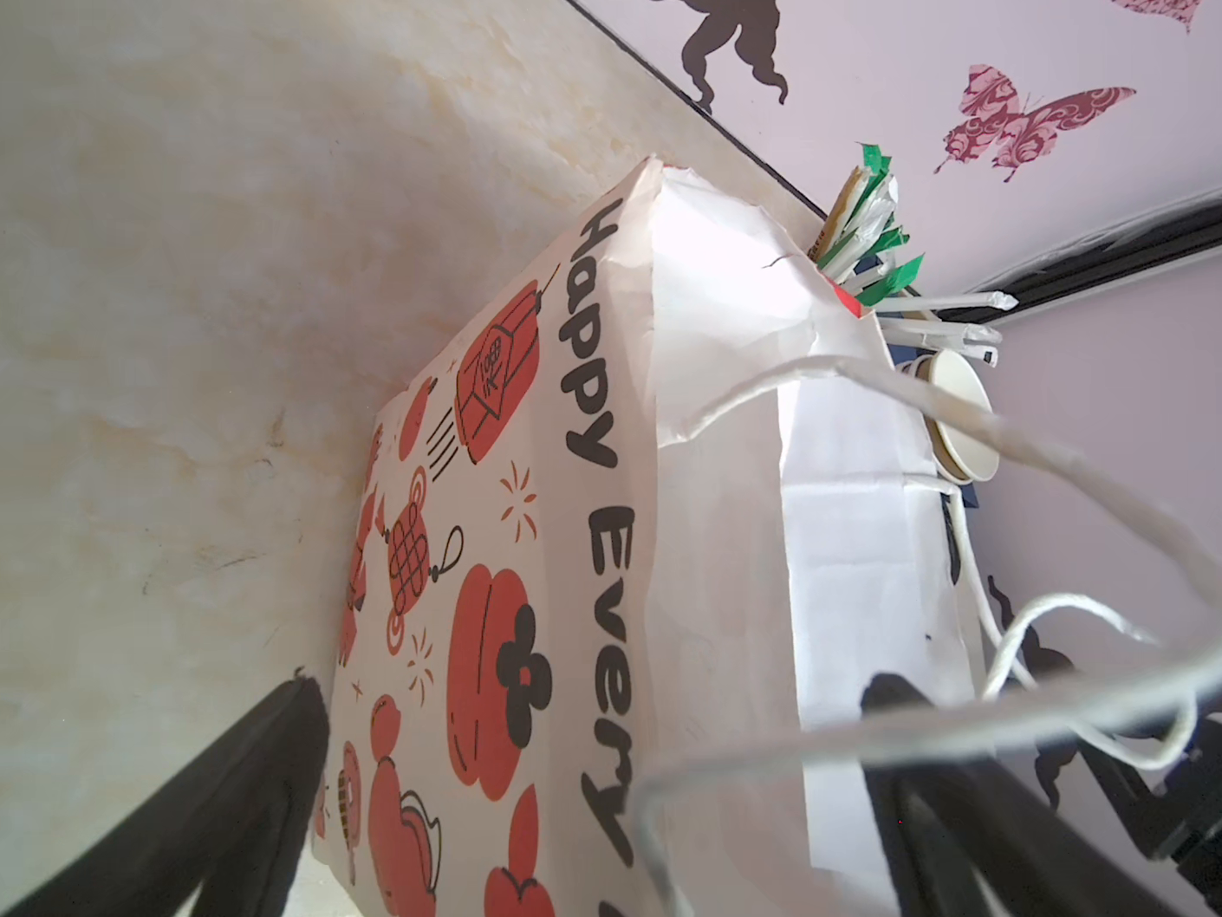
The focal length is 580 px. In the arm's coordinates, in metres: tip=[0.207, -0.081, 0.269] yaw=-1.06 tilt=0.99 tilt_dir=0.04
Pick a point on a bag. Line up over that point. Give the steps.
Bag: pixel (615, 596)
Going straight down, the gripper lands at: (295, 659)
Gap right in the picture ≈ 0.018 m
Gap up in the picture ≈ 0.018 m
Picture right, in the arm's axes = (cos(yaw), sin(yaw)) = (cos(-1.06), sin(-1.06)) = (0.489, -0.872)
Picture up, in the arm's axes = (-sin(yaw), cos(yaw)) = (0.872, 0.489)
Move = gap right · picture right + gap up · picture up = 0.018 · (0.489, -0.872) + 0.018 · (0.872, 0.489) = (0.024, -0.007) m
Target = tip + move = (0.207, -0.081) + (0.024, -0.007) = (0.231, -0.088) m
Length of the move = √(0.024² + (-0.007)²) = 0.025 m
Lined up before moving (within 0.02 m)? 0.025 ≥ 0.02, so no
